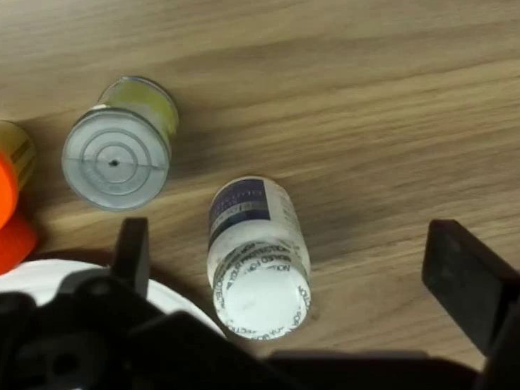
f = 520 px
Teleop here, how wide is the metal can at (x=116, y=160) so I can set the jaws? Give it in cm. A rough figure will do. Close to 4cm.
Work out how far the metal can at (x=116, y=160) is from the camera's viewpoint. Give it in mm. Around 215mm.
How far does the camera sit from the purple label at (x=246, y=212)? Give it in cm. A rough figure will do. The camera is 24cm from the purple label at (x=246, y=212).
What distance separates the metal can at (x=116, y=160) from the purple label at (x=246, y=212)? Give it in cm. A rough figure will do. ~7cm
